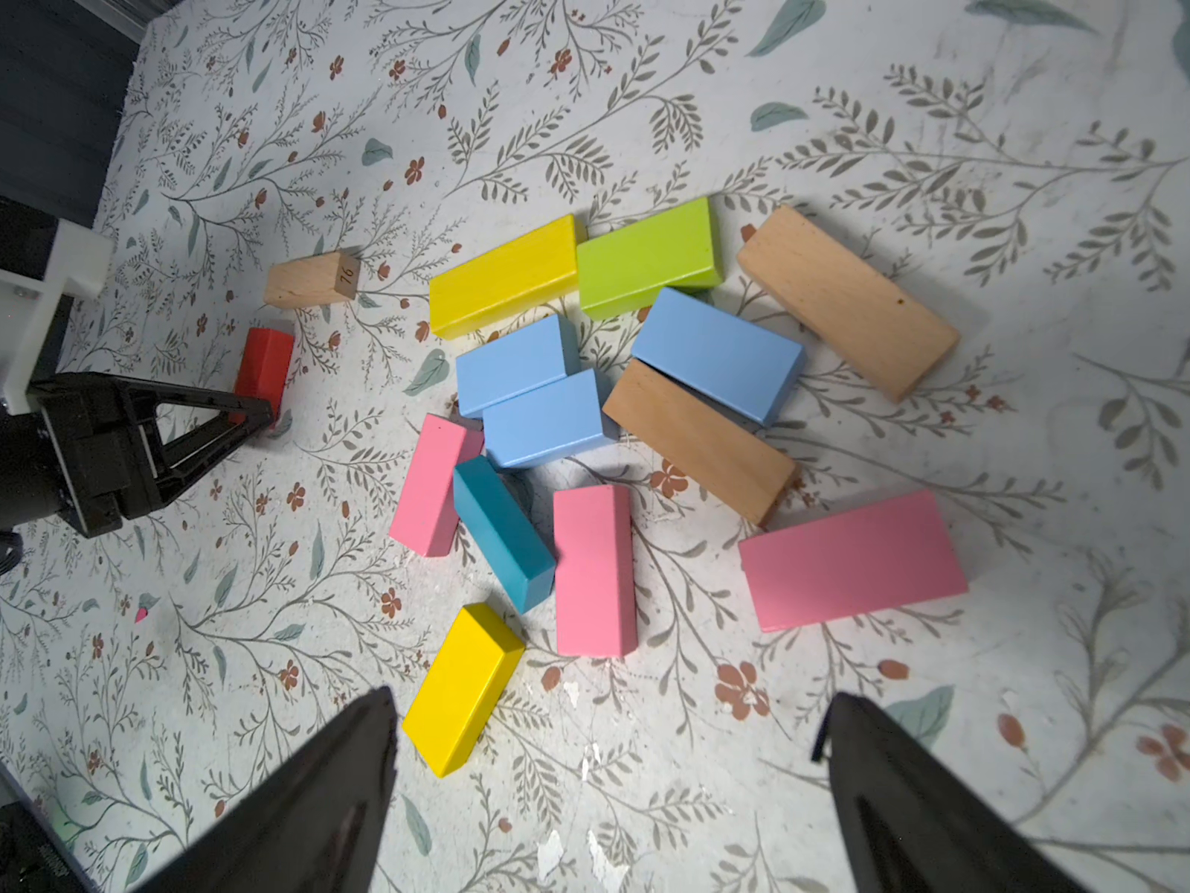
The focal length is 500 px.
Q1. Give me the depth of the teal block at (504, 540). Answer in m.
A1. 0.199 meters.

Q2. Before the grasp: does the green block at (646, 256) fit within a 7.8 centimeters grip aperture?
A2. Yes.

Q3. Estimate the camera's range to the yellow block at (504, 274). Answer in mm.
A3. 242 millimeters.

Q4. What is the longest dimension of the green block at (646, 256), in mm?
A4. 61 millimeters.

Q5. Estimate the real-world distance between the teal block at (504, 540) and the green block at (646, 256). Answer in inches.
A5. 4.8 inches.

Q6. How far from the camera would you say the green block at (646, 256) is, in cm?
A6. 20.7 centimeters.

